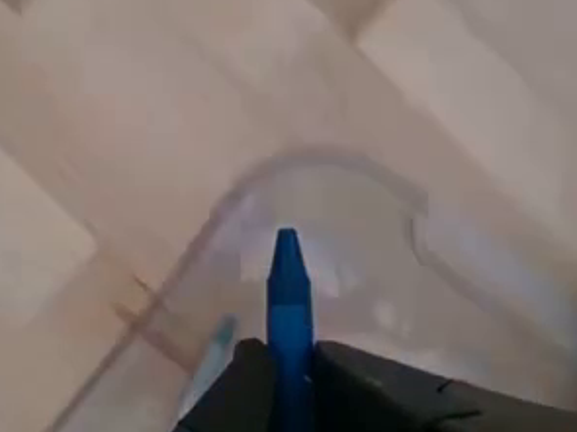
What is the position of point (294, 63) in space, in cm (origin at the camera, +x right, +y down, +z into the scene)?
(0.2, -6.7, 28.2)

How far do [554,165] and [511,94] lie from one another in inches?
1.46

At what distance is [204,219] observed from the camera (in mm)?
275

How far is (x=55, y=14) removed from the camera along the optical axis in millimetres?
271

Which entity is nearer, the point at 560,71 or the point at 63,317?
the point at 63,317

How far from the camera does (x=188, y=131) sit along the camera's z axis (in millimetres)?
276

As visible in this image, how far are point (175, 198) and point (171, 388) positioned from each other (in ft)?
0.27

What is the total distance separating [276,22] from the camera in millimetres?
282

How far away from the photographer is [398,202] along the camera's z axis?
0.935 feet

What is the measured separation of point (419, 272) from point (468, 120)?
0.234ft

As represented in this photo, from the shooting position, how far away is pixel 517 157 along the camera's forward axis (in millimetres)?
292

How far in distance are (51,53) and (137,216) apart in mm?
80

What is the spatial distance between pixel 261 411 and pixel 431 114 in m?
0.23

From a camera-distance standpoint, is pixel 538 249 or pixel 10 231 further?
pixel 538 249

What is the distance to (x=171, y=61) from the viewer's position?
0.28m

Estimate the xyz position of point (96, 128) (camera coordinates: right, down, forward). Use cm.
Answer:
(-8.4, -3.8, 27.1)

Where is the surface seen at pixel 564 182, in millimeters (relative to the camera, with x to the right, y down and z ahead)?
(123, -15, 294)

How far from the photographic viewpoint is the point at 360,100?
0.28 metres

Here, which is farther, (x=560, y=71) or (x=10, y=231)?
(x=560, y=71)

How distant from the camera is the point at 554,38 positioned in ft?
0.97

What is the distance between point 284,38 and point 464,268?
13.0 cm
